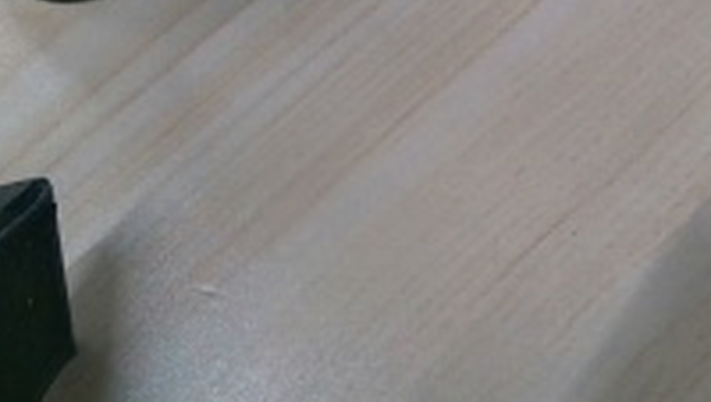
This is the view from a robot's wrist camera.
What is the distance between the camera and the spot at (609, 147)?
a. 17.1 centimeters
b. 10.8 centimeters
c. 6.9 centimeters
b.
What is the distance between the camera and the spot at (154, 44)?
a. 16.7 centimeters
b. 5.4 centimeters
c. 11.5 centimeters
d. 7.9 centimeters
c.
What is the distance between the camera and the spot at (293, 154)?
a. 10.8 centimeters
b. 18.2 centimeters
a.
What is the distance between the camera and the spot at (385, 158)?
a. 20.7 centimeters
b. 10.8 centimeters
b.
What is the distance between the camera and the spot at (76, 197)?
a. 15.6 centimeters
b. 23.3 centimeters
c. 10.5 centimeters
d. 7.1 centimeters
c.
What is the distance between the camera and the spot at (485, 140)?
a. 5.1 centimeters
b. 10.9 centimeters
c. 23.4 centimeters
b.
